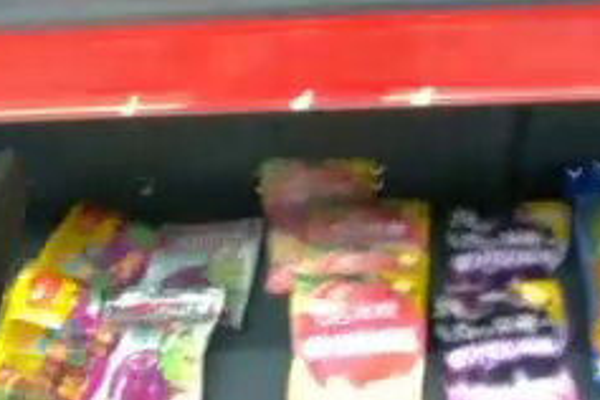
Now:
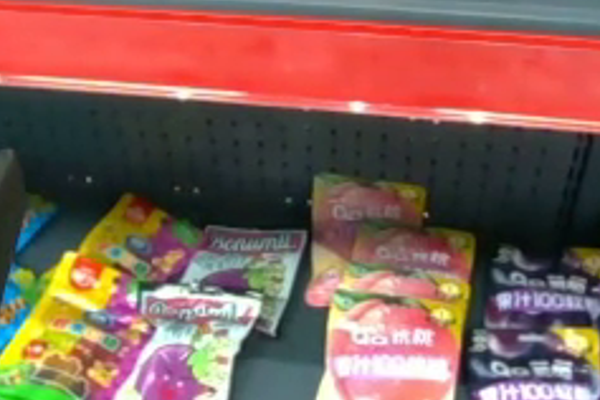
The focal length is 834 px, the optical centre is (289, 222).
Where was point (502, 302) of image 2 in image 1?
[460, 265]
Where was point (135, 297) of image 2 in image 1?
[96, 307]
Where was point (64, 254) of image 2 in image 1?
[20, 273]
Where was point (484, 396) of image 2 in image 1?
[453, 360]
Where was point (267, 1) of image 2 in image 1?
[183, 9]
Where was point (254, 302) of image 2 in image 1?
[216, 298]
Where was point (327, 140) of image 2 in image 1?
[269, 127]
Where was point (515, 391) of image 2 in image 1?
[482, 351]
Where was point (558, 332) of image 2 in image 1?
[517, 288]
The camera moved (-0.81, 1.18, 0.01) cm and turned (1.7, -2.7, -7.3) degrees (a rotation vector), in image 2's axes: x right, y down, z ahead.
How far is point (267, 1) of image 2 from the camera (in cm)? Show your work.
In image 1: (183, 9)
Lens distortion: small
Without the rotation = (183, 9) rotated by (-1.7, 2.7, 7.3) degrees = (249, 27)
Disparity in y = 27 - 1 = 26 px
Pixels from centre = 27 - 222 = -195 px
Depth = (focal length * move down - pixels from centre * move ahead) / disparity = (834 * 1.18 - (-195) * 0.01) / 26 = (984.12 - (-1.95)) / 26 = 986.07 / 26 = 37.9 cm
